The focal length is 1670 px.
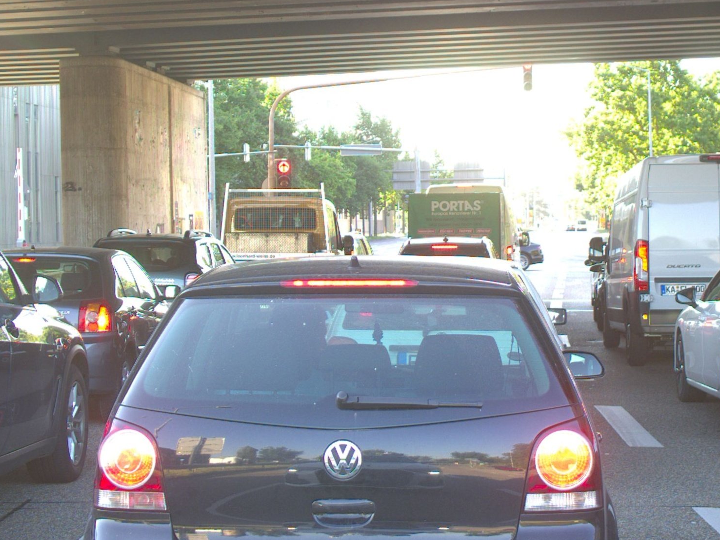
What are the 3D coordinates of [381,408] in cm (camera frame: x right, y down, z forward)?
(6, 38, 467)

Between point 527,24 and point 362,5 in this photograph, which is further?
point 527,24

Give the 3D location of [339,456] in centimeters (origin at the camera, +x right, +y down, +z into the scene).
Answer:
(-6, 52, 471)

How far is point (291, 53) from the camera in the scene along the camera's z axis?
3358cm

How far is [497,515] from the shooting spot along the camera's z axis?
4.59m

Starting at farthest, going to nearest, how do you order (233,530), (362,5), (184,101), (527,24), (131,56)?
(184,101), (131,56), (527,24), (362,5), (233,530)

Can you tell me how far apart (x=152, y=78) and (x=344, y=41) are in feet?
12.5

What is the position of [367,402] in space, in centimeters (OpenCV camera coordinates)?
(2, 41, 520)

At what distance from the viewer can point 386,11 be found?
89.0 ft

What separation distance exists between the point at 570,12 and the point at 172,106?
8796 millimetres

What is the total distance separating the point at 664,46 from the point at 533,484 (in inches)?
1170

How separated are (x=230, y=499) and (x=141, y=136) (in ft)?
88.4

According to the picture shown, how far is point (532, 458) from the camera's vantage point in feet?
15.4

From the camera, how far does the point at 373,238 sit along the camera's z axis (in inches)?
1489

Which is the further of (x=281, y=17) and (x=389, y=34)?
(x=389, y=34)

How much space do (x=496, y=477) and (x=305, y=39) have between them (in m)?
26.4

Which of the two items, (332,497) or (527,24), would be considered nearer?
(332,497)

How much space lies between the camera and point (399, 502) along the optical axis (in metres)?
4.63

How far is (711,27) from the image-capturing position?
29.9 meters

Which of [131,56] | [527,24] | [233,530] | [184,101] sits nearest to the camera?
[233,530]

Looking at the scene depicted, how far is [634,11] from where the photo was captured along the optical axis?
94.9ft

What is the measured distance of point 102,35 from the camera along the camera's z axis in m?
31.4

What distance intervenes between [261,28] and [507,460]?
26.5 meters
